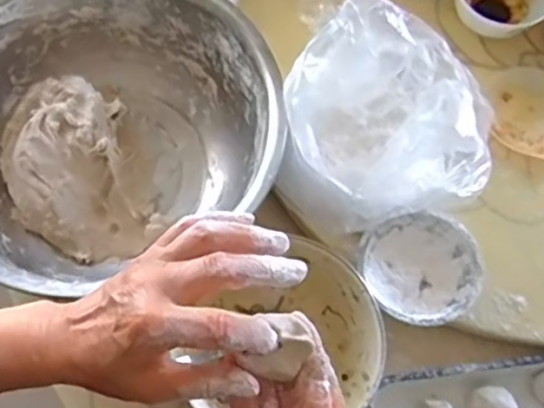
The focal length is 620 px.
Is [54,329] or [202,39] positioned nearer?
[54,329]

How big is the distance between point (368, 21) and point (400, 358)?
344 millimetres

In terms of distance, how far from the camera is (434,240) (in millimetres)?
665

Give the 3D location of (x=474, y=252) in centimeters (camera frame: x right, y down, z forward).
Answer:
(20.0, 5.0, 64.1)

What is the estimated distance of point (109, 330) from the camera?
1.054ft

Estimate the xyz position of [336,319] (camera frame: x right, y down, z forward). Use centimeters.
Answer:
(6.7, 12.2, 64.9)

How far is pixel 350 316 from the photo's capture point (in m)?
0.627

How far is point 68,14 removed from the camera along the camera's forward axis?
72.2 centimetres

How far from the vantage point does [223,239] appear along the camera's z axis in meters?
0.337

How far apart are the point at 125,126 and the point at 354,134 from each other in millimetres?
267

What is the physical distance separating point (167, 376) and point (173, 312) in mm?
41

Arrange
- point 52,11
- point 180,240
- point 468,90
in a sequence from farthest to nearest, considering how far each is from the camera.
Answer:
1. point 52,11
2. point 468,90
3. point 180,240

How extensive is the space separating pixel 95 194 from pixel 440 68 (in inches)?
15.32

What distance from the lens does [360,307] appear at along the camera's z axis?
61.9cm

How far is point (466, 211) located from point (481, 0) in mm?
281

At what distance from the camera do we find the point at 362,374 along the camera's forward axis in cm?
59.1

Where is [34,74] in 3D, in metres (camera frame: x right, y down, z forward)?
(-0.290, -0.157, 0.742)

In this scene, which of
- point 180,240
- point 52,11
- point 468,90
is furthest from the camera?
point 52,11

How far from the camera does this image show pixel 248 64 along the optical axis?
683 mm

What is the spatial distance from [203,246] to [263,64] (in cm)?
35.4

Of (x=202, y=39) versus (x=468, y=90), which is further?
(x=202, y=39)

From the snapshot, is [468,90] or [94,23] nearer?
[468,90]

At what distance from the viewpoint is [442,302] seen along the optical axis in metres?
0.638
